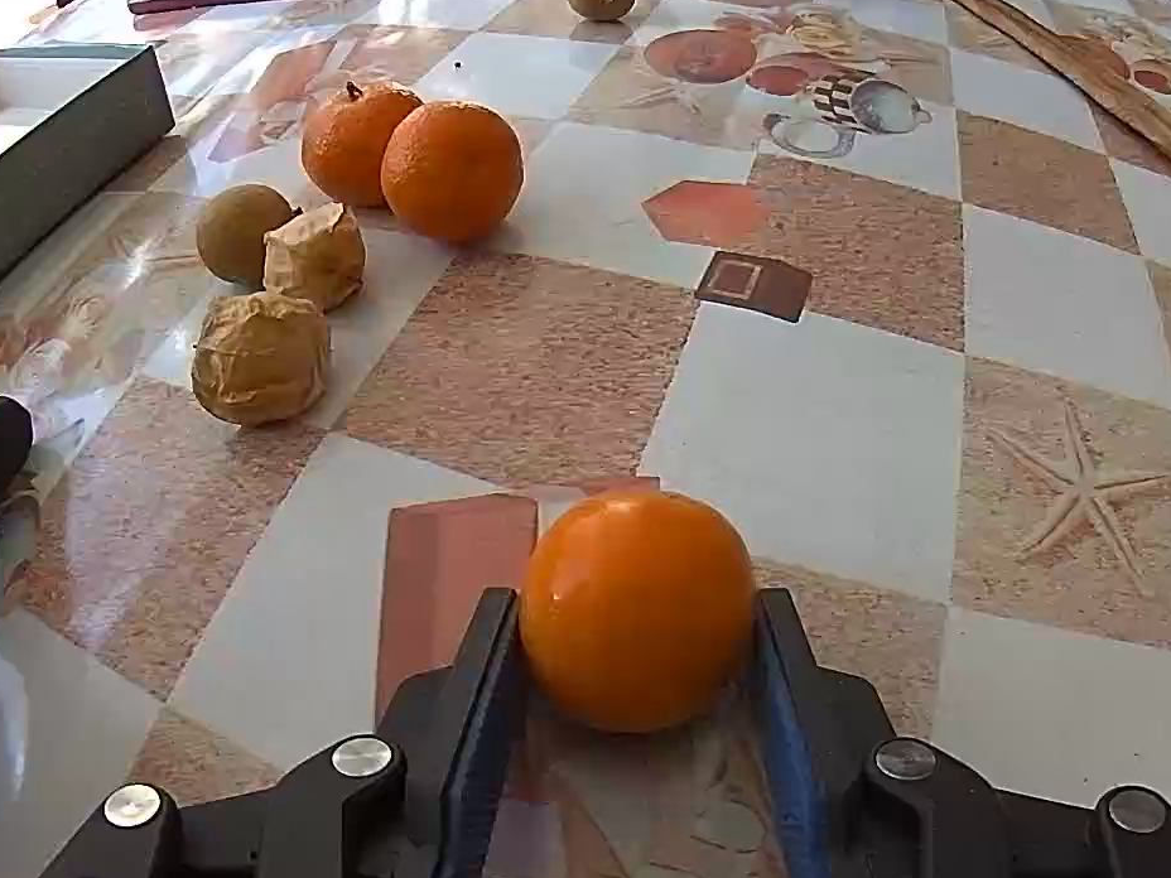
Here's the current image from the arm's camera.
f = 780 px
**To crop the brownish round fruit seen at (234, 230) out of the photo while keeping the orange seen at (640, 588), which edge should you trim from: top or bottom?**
top

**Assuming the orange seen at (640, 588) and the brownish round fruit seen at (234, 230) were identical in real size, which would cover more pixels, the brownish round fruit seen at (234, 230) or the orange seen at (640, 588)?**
the orange

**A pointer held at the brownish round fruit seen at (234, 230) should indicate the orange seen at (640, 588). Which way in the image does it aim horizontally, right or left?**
right

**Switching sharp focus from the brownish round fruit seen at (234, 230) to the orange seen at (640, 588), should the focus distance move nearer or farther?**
nearer

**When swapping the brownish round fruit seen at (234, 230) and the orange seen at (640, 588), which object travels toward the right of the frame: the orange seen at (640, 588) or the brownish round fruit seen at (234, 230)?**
the brownish round fruit

